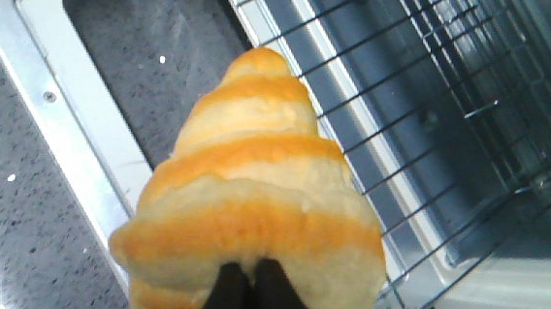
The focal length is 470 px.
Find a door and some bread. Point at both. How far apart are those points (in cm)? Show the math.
Door: at (48, 92), depth ~ 24.2 cm
Bread: at (252, 191), depth ~ 11.3 cm
Gap across the image ~ 11.3 cm
Depth gap = 24.2 - 11.3 = 12.9 cm
Total distance = sqrt(gap across the image**2 + depth gap**2) = sqrt(11.3**2 + 12.9**2) = 17.1 cm
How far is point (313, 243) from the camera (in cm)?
11.4
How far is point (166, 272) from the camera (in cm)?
11.5
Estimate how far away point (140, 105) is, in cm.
29.2
